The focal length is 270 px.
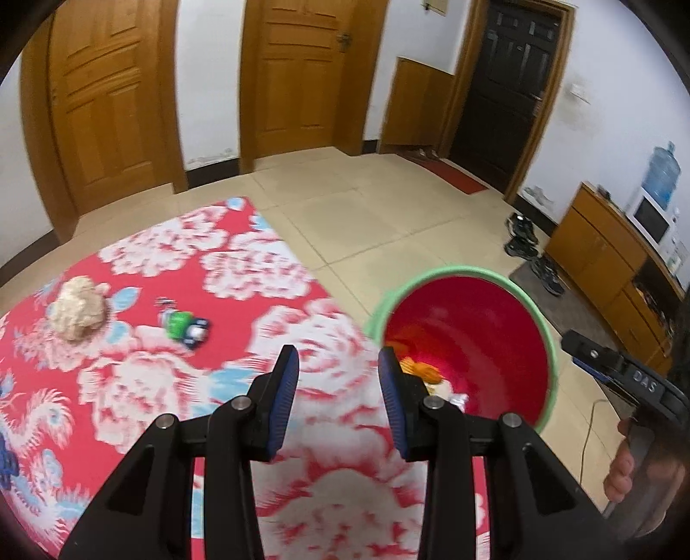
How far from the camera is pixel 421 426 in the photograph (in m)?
0.070

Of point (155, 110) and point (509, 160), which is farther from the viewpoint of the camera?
point (509, 160)

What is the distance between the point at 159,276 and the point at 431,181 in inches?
78.16

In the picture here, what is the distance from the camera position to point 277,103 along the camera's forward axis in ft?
4.898

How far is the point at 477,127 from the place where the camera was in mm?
1933

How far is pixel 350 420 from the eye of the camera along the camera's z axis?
0.169 meters

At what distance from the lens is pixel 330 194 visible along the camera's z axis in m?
1.459

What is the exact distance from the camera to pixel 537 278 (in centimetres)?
120.0

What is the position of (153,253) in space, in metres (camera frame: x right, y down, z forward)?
(-0.221, -0.038, 0.253)

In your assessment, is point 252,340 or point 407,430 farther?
point 252,340

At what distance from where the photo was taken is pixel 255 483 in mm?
130

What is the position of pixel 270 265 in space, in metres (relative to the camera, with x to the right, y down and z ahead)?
(-0.072, -0.020, 0.261)

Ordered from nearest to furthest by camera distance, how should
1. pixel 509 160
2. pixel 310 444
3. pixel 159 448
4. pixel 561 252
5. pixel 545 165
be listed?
pixel 159 448 → pixel 310 444 → pixel 561 252 → pixel 545 165 → pixel 509 160

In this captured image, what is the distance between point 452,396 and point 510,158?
2.292 m

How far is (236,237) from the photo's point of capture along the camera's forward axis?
0.286m

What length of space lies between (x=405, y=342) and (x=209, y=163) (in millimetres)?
1545

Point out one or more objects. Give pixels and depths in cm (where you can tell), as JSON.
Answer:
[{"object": "small green wrapper", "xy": [185, 327], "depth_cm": 18.4}, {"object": "crumpled paper ball", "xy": [78, 312]}]

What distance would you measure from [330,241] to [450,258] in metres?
0.584
